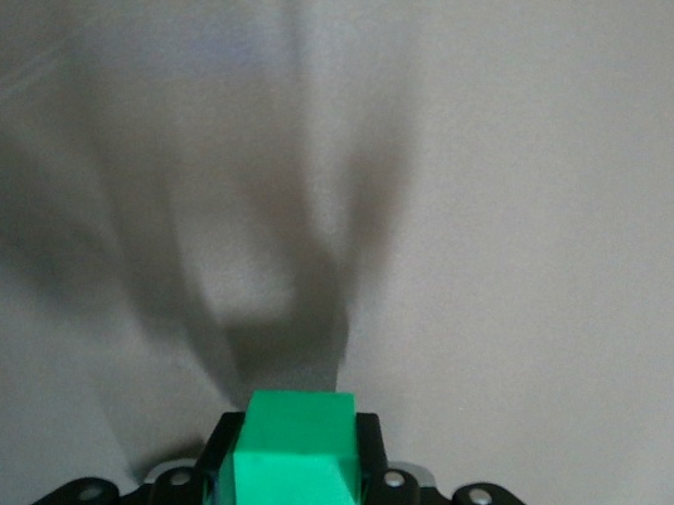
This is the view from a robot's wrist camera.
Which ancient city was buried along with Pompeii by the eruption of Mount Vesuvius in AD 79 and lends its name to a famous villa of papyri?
Herculaneum
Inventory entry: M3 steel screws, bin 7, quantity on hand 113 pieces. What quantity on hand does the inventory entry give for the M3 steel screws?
113 pieces
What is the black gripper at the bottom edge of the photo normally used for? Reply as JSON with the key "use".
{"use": "grasping and holding objects"}
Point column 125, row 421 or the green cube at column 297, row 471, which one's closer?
That's the green cube at column 297, row 471.
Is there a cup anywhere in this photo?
No, there isn't.
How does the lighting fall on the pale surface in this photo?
The light is uneven, with soft, overlapping dark shadows on the left and a plainer, more even tone on the right.
